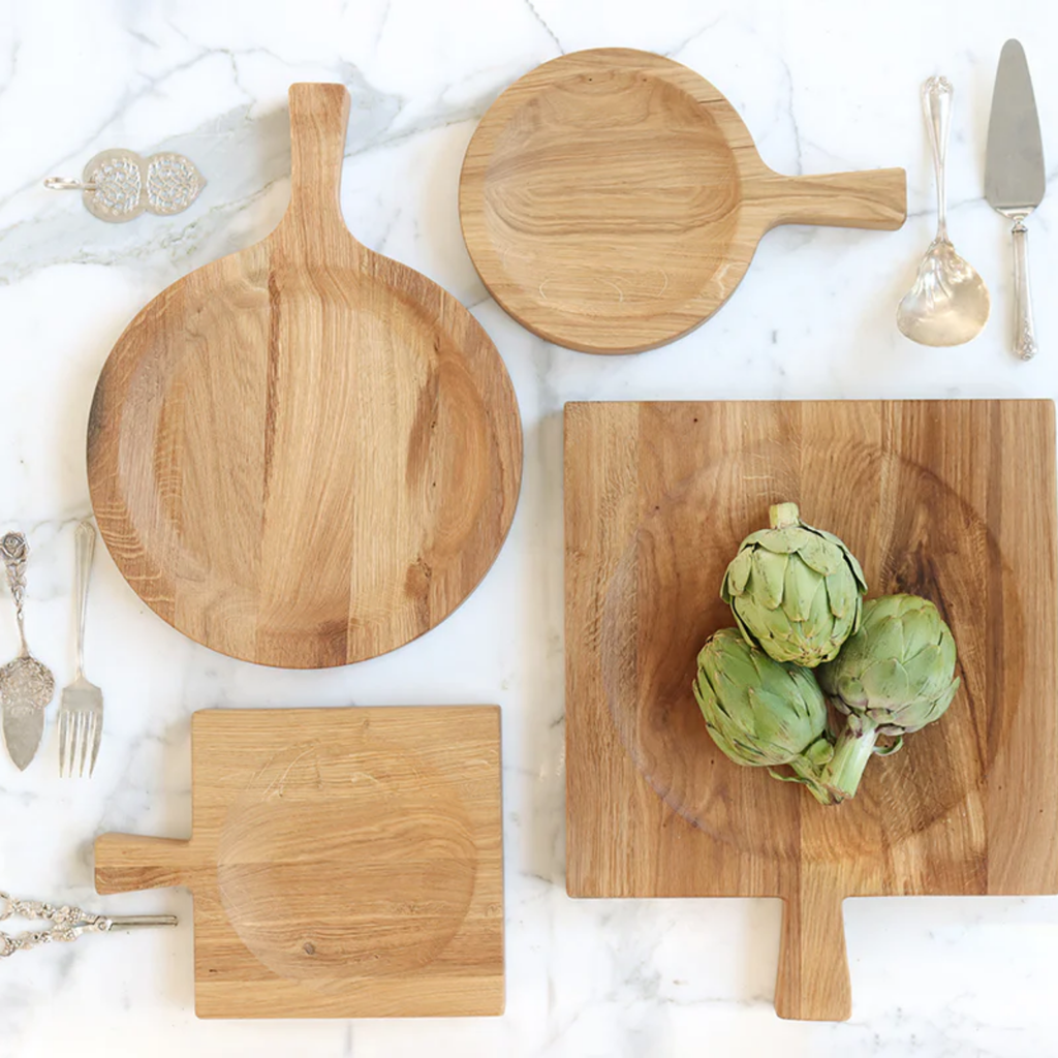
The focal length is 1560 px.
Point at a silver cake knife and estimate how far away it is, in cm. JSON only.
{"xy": [1017, 174], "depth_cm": 124.1}
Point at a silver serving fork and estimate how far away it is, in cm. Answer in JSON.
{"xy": [81, 690], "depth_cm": 125.2}
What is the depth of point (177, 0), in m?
1.268
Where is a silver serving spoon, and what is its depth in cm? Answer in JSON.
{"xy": [942, 268], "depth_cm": 122.9}
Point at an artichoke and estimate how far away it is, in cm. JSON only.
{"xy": [888, 681], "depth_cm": 112.0}
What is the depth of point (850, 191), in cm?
121.4
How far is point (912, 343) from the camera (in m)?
1.246
